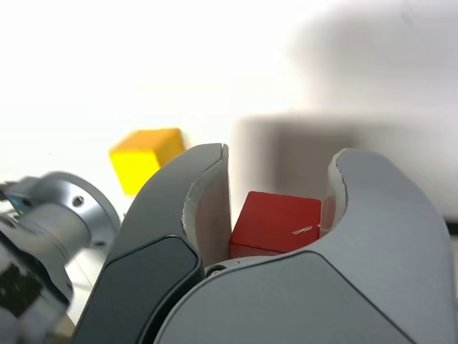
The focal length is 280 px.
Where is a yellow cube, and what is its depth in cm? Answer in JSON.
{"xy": [142, 153], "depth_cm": 19.1}
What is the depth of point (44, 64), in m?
0.224
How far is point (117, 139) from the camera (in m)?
0.245
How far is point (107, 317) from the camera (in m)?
0.058
